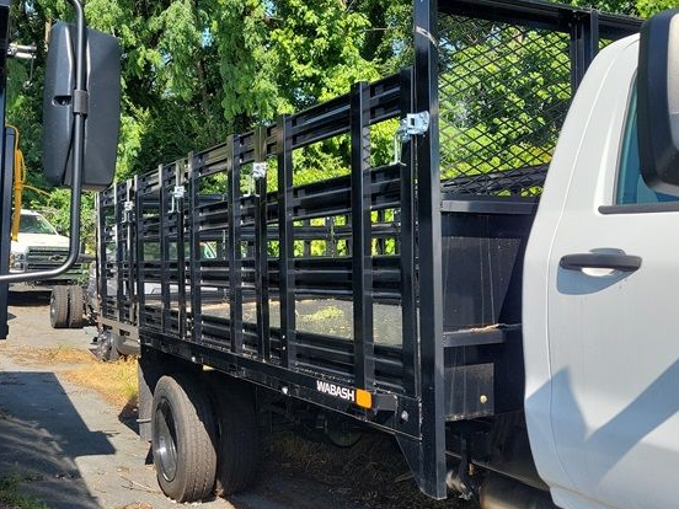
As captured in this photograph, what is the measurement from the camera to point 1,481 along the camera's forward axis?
4.80 metres

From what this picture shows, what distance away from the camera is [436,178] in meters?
2.51

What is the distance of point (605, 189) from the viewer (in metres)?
2.25

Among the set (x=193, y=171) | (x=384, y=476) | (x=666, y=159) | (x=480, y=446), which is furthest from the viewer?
(x=384, y=476)

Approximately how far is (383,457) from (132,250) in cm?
236

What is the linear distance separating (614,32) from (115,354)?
15.7 ft

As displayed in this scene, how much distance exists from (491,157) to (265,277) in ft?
3.91

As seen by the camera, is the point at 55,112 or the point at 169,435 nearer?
the point at 55,112

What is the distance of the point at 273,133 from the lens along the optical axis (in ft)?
11.8

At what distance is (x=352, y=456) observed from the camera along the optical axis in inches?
214

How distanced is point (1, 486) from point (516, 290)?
12.0 feet

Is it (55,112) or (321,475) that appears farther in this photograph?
(321,475)

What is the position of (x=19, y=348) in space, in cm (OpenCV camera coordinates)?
(-493, 145, 1157)

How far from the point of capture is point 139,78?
15.2 metres

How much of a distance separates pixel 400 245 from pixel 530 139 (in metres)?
1.31

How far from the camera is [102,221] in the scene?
276 inches

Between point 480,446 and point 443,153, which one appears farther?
point 443,153

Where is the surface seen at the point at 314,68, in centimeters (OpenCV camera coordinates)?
(-44, -323, 1311)

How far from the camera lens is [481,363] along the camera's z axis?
2598 mm

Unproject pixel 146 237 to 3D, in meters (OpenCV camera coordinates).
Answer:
(-1.37, -0.12, 5.35)

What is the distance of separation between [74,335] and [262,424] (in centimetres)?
926

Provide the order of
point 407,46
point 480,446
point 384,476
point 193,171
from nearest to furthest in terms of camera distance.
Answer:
point 480,446
point 193,171
point 384,476
point 407,46

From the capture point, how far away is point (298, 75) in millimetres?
13070
